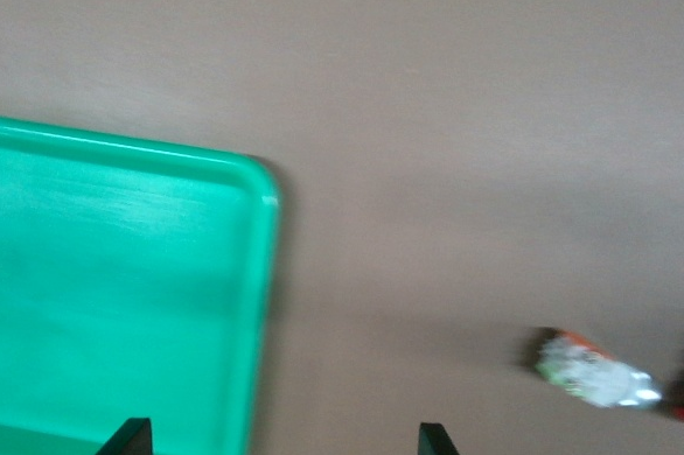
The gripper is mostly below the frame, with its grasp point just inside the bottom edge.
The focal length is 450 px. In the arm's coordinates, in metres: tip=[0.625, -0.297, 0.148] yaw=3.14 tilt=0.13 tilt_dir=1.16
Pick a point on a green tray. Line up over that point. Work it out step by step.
Green tray: at (121, 250)
Going straight down, the gripper lands at: (310, 322)
Gap right in the picture ≈ -0.127 m
Gap up in the picture ≈ 0.053 m
Picture right, in the arm's axes = (cos(yaw), sin(yaw)) = (cos(3.14), sin(3.14)) = (-1.000, 0.002)
Picture up, in the arm's axes = (-sin(yaw), cos(yaw)) = (-0.002, -1.000)
Move = gap right × picture right + gap up × picture up = -0.127 × (-1.000, 0.002) + 0.053 × (-0.002, -1.000) = (0.127, -0.053) m
New position = tip + move = (0.625, -0.297) + (0.127, -0.053) = (0.752, -0.350) m
Distance to move = √(0.127² + (-0.053)²) = 0.138 m
Lined up before the move (within 0.02 m)? 0.138 ≥ 0.02, so no
